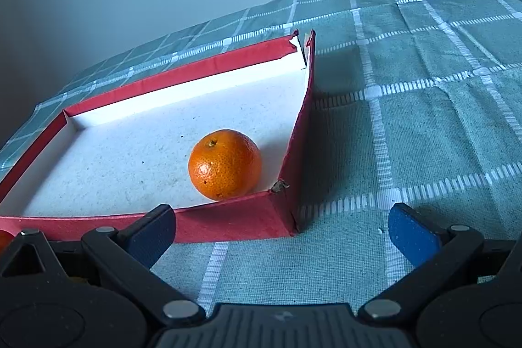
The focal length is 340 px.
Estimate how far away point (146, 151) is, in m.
0.29
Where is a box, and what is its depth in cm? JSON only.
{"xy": [111, 159], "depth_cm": 29.6}
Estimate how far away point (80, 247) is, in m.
0.08
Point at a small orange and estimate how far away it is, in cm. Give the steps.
Pixel: (226, 159)
Edges: (189, 173), (260, 155)
Size in pixels = sqrt((260 - 189)^2 + (173 - 155)^2) = 73 px
Actual size ≈ 4.3 cm
Distance = focal length * actual size / size in pixels = 340 * 4.3 / 73 = 20.0 cm
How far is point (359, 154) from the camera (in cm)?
20.5
